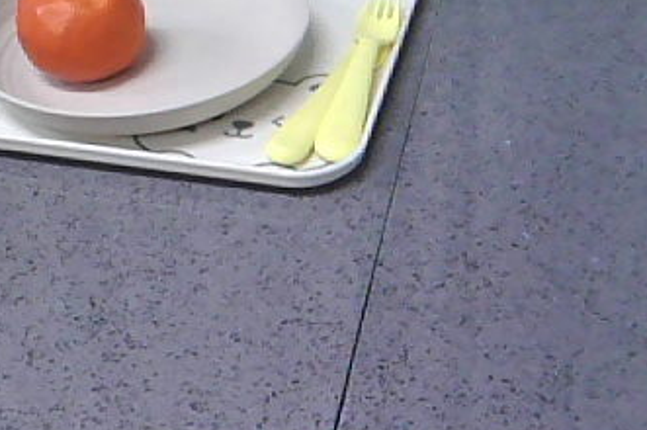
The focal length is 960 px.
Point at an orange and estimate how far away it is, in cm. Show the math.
Pixel: (81, 10)
Edges: (16, 22), (143, 22)
Size in pixels = 143 − 16 = 127 px
Real size ≈ 6.8 cm
Depth = focal length × real size ÷ size in pixels = 960 × 6.8 ÷ 127 = 51.4 cm
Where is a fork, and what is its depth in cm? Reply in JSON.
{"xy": [339, 141], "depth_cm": 48.7}
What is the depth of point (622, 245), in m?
0.436
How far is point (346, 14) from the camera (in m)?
0.594
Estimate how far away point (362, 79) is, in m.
0.521
